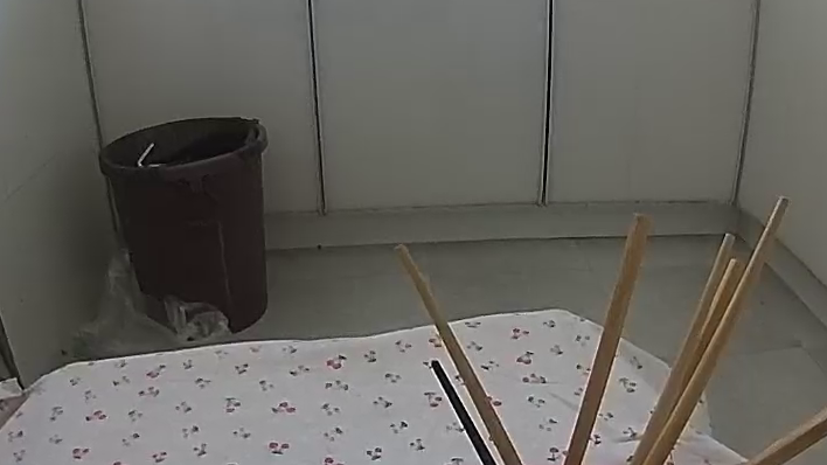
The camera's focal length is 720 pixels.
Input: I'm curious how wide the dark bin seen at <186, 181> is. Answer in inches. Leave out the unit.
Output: 8.6
